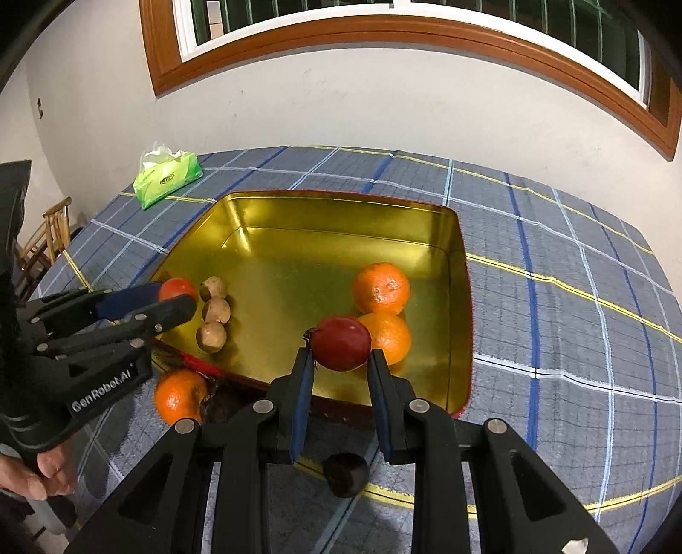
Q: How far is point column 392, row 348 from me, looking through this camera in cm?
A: 15.3 cm
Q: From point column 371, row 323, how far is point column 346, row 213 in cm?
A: 12.6 cm
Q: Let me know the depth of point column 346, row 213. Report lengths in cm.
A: 24.3 cm
